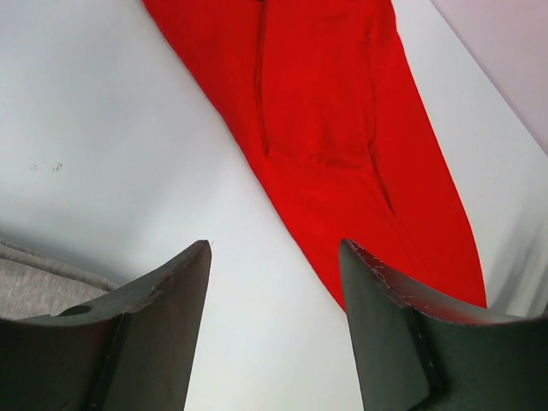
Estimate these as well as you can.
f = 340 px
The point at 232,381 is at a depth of 13.5 inches.
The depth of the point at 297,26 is 12.5 inches.
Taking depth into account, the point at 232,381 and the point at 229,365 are 0.8 inches apart.
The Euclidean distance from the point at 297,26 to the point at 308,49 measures 0.9 inches.
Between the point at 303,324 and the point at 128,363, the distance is 12.8 inches.
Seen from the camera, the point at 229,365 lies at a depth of 13.3 inches.
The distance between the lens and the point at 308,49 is 12.9 inches.
